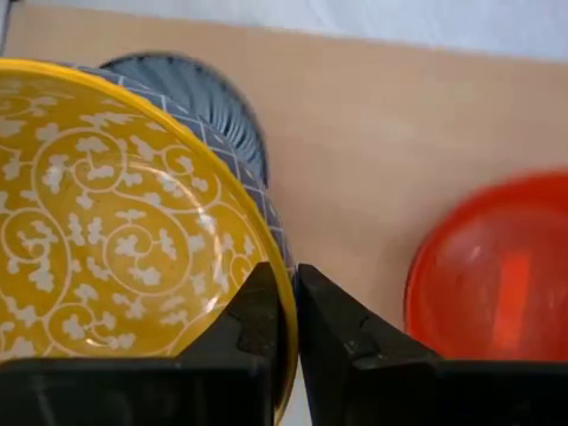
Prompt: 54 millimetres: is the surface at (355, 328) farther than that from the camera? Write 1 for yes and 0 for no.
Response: 1

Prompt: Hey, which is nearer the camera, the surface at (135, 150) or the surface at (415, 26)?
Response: The nearer one is the surface at (135, 150).

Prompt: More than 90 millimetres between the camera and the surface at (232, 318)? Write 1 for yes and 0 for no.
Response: 0

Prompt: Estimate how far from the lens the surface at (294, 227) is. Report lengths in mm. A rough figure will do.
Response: The depth is 227 millimetres.

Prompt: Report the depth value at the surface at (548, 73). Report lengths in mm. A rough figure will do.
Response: Estimated at 216 millimetres.

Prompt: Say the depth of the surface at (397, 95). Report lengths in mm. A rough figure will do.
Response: The camera is 222 millimetres from the surface at (397, 95).

